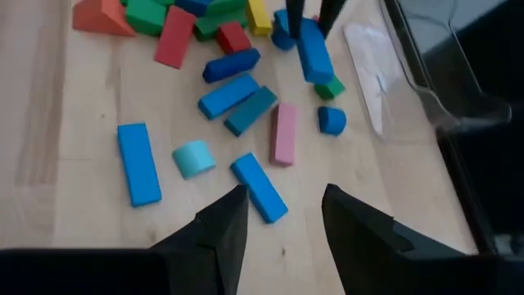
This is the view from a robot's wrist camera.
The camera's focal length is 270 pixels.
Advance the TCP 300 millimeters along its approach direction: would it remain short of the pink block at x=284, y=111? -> Nope
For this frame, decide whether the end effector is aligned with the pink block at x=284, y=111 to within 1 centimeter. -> Nope
